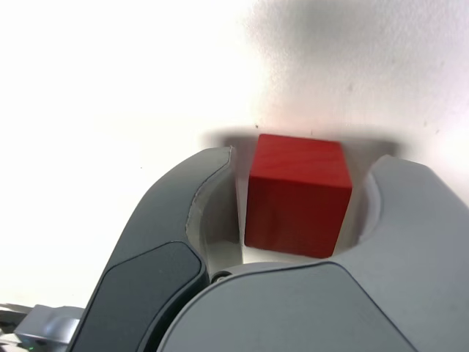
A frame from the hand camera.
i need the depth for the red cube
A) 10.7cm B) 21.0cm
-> A)
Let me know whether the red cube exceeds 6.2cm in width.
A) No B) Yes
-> A)
